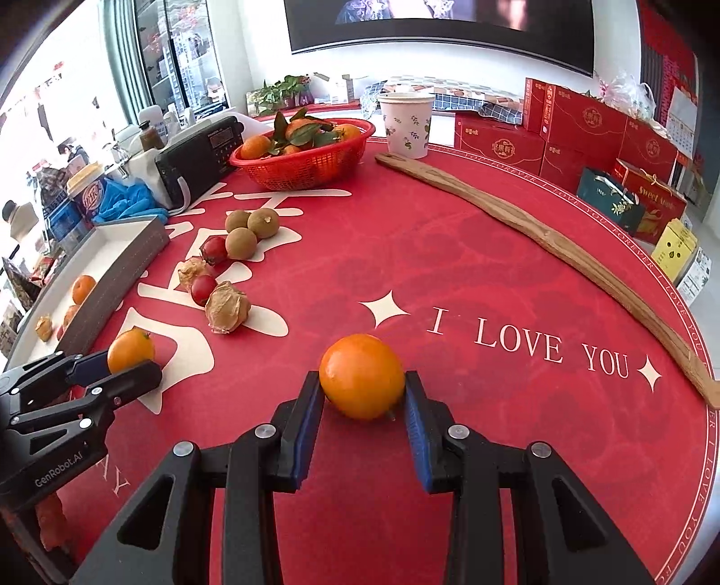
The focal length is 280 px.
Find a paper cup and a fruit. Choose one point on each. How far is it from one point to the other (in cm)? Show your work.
Paper cup: pixel (406, 112), depth: about 25.8 cm
Fruit: pixel (361, 372), depth: about 10.0 cm
Difference in the image plane: about 25.2 cm
Depth difference = 25.8 - 10.0 = 15.8 cm
Straight-line distance = sqrt(difference in the image plane^2 + depth difference^2) = sqrt(25.2^2 + 15.8^2) = 29.7 cm
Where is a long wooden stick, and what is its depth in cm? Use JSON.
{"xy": [493, 206], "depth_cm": 21.1}
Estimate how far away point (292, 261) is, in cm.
19.6
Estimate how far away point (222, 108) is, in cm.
134.9
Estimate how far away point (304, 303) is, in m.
0.168
